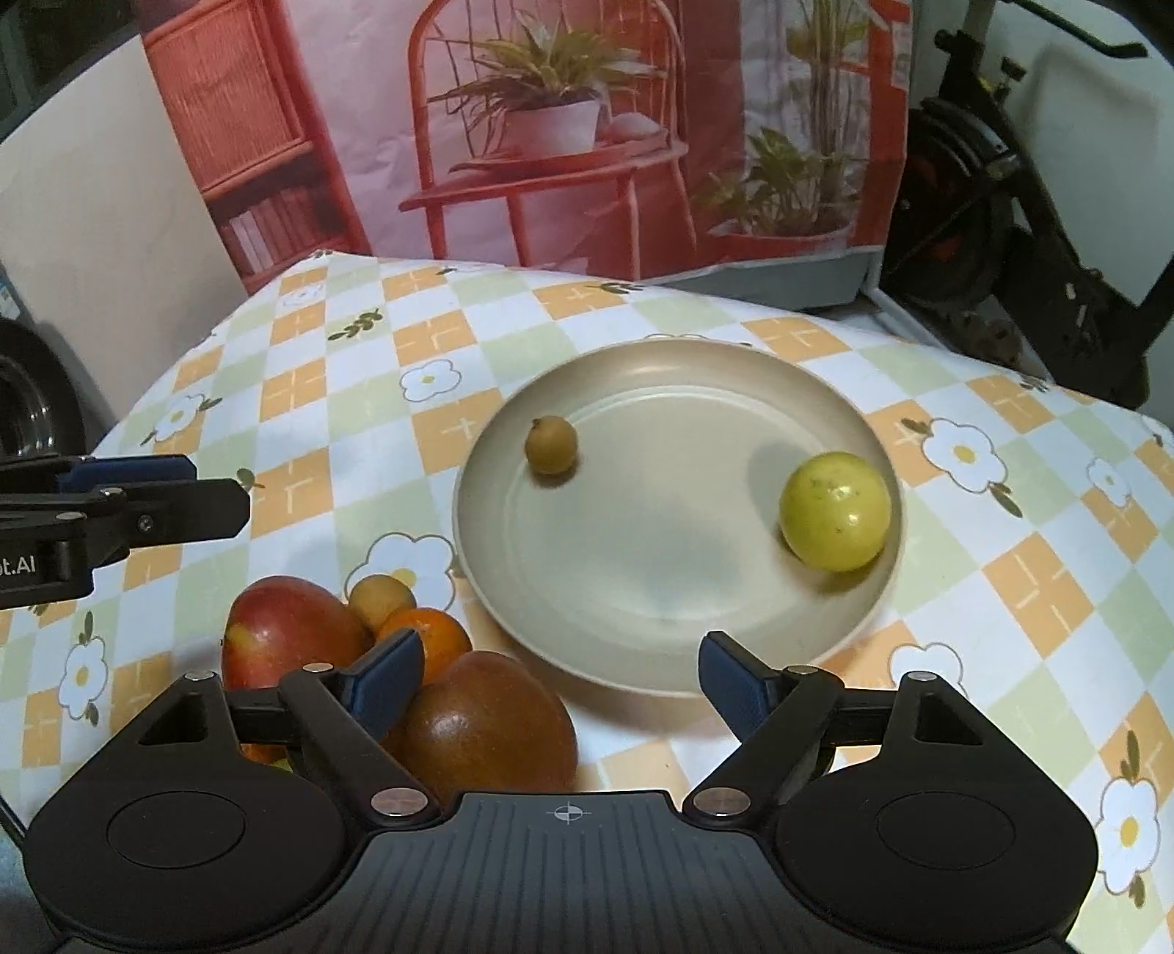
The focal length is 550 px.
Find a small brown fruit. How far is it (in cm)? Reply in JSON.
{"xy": [551, 445], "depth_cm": 25.4}
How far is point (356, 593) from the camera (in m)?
0.217
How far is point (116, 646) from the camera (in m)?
0.242
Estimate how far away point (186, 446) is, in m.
0.345
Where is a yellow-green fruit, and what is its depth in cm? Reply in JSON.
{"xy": [835, 511], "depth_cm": 19.1}
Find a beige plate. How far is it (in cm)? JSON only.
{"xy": [661, 646], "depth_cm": 20.6}
